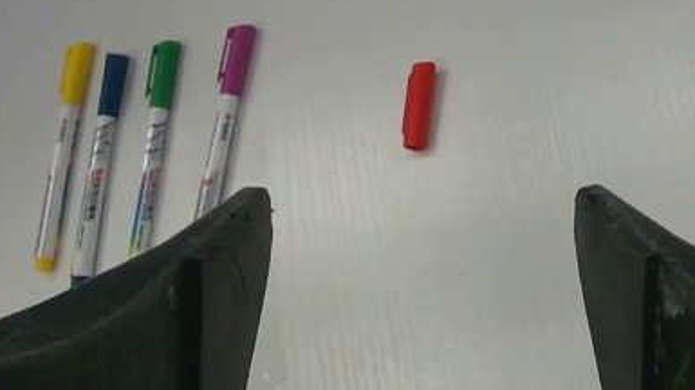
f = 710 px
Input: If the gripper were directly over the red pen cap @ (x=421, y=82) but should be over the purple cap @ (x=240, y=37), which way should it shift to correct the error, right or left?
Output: Left
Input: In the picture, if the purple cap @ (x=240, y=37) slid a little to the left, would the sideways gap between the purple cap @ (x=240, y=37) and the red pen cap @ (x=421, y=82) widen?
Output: Yes
